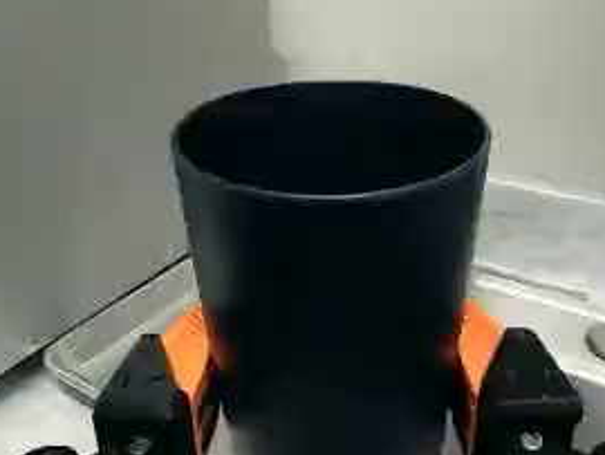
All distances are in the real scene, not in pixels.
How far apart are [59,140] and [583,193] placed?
1.464ft

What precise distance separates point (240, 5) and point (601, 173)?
0.370 metres

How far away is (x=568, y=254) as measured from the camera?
509mm

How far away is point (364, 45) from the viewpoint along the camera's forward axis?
564 millimetres

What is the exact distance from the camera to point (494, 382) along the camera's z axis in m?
0.133

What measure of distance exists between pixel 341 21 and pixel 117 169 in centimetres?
29.3

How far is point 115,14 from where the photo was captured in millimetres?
385

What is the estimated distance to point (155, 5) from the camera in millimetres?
413

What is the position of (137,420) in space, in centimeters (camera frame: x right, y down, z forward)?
(-3.7, 4.4, 12.5)

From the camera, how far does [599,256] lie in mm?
494

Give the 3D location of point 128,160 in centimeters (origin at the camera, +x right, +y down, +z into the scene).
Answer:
(-13.6, -5.3, 43.0)

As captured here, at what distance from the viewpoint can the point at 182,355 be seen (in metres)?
0.154

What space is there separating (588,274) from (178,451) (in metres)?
0.480

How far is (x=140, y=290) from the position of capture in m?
0.480

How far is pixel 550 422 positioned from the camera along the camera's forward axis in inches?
4.89

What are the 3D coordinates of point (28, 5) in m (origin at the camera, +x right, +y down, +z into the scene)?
(-0.167, -0.135, 0.331)

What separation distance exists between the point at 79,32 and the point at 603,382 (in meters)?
0.460
